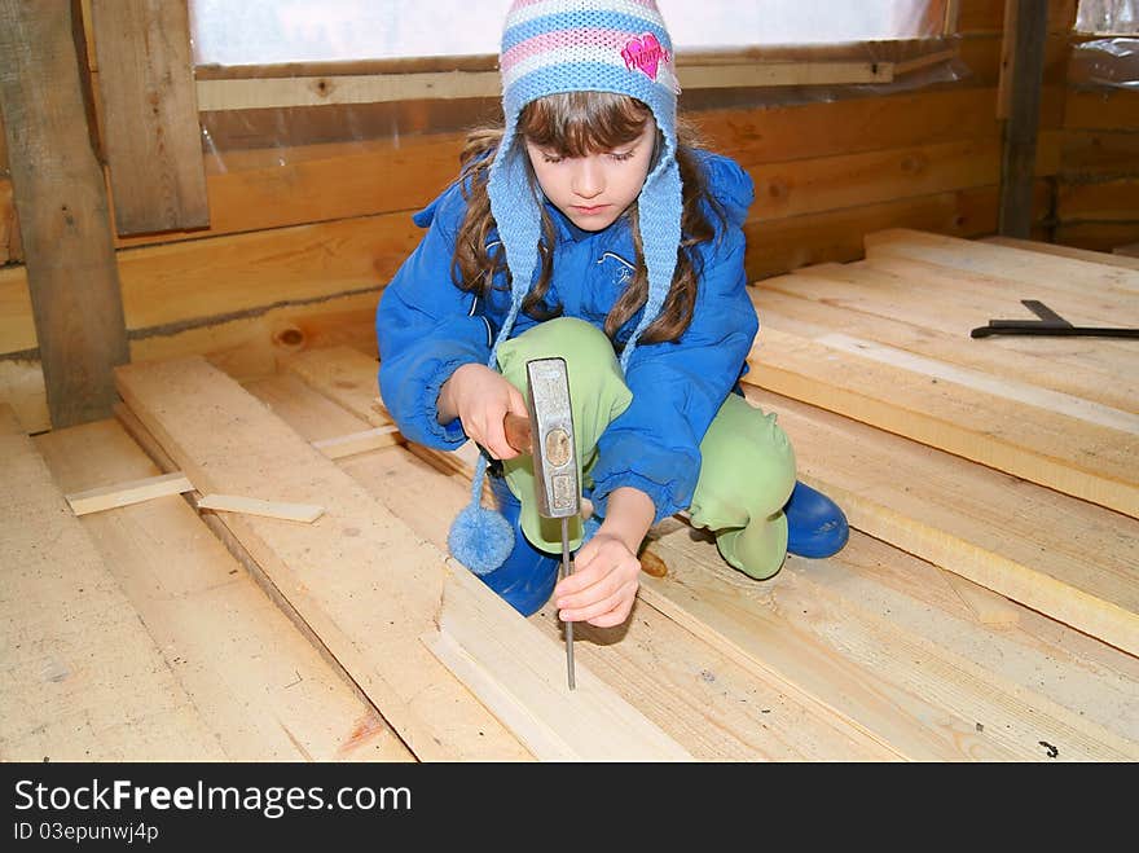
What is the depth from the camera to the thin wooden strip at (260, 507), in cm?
192.8
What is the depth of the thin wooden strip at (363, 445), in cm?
232.0
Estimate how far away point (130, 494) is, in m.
2.084
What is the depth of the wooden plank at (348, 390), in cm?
267.2
